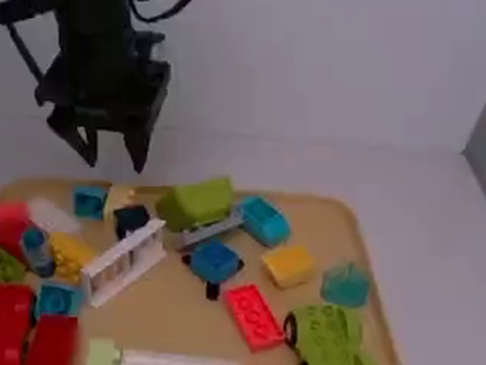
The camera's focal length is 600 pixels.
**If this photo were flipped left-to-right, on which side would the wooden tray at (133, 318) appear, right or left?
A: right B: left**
A

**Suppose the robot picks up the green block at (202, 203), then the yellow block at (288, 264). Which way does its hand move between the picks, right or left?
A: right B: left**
A

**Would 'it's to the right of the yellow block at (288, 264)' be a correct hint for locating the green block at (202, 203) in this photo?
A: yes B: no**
B

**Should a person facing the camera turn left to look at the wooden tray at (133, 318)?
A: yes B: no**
B

